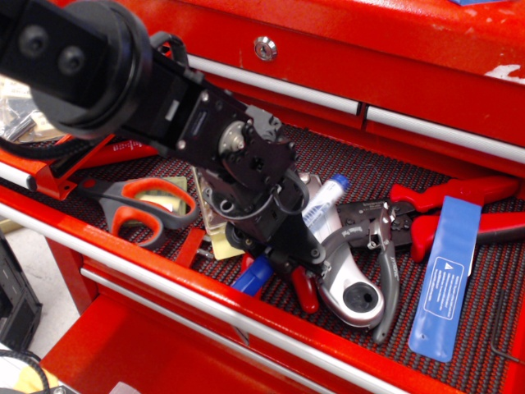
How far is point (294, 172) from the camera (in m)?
0.311
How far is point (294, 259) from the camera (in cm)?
33.6
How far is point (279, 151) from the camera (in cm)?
26.5
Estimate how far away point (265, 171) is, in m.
0.263
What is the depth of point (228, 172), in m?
0.263
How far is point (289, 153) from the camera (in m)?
0.276
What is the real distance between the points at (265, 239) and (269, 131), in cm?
8.3
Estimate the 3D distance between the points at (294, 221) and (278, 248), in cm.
2.1
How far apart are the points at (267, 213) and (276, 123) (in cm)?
6.3
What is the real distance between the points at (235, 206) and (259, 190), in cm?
3.0
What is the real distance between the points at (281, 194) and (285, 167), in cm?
3.4
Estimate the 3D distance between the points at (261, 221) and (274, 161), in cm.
5.3
